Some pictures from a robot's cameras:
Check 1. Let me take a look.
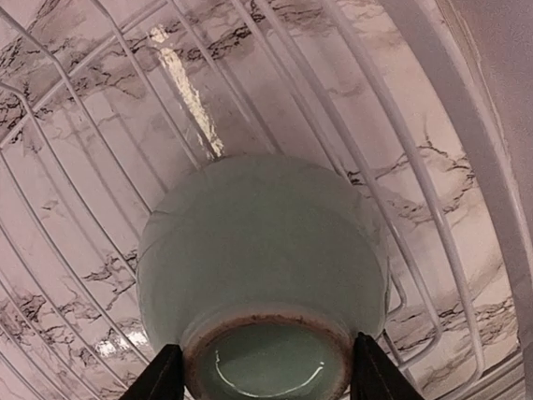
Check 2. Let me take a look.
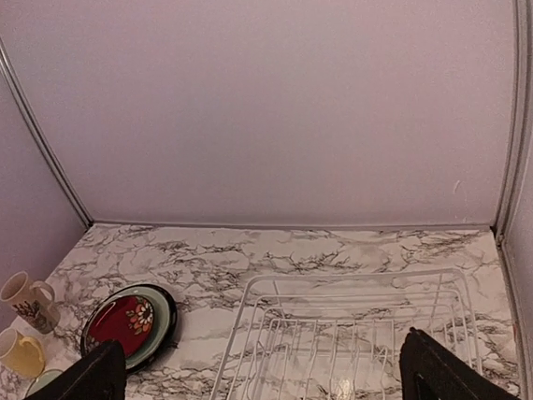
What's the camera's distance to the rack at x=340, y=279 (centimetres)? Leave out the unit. 55.8
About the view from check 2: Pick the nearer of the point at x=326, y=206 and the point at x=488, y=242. point at x=488, y=242
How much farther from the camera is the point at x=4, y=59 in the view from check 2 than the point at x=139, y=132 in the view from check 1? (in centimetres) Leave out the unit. 52.3
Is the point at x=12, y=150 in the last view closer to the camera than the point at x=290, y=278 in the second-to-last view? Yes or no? No.
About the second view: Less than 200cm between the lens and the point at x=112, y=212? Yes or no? Yes.
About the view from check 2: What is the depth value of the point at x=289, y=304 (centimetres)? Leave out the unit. 54.4
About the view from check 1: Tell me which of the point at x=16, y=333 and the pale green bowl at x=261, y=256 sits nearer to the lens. pale green bowl at x=261, y=256
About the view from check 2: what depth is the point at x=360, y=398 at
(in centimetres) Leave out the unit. 37.5
